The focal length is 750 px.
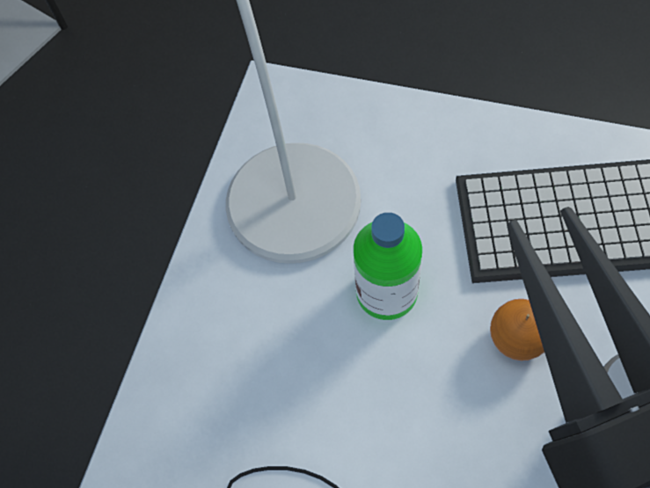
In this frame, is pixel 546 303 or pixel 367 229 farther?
pixel 367 229

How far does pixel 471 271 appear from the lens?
80.3 centimetres

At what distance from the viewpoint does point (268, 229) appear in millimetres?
836

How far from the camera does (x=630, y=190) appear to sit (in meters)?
0.829

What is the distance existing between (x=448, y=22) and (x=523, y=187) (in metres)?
1.052

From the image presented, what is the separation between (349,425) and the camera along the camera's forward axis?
0.750m

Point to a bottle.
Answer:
(387, 266)

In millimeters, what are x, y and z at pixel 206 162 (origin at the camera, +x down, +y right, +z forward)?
(-179, -260, 1651)

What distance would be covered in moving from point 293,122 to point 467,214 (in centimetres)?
24.4

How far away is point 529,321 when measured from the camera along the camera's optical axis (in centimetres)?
72.7

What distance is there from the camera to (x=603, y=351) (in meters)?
0.767

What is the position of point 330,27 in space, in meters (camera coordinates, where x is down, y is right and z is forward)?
(-0.516, 0.013, 1.802)

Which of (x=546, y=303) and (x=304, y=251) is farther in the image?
(x=304, y=251)

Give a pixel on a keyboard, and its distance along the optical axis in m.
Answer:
(597,197), 0.832 m

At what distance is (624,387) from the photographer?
0.627 m

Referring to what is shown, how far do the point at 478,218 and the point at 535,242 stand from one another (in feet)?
0.215

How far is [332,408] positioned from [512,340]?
0.622 feet

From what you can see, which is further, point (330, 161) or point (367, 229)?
point (330, 161)

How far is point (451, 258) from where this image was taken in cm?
82.5
